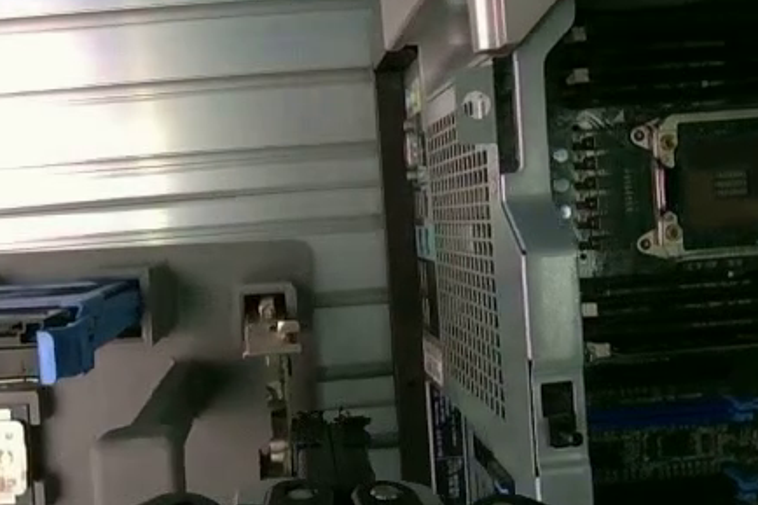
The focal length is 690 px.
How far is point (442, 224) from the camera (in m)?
0.297
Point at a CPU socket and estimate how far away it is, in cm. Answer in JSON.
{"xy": [732, 172], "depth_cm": 35.2}
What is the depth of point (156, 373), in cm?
36.6
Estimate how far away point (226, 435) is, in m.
0.368
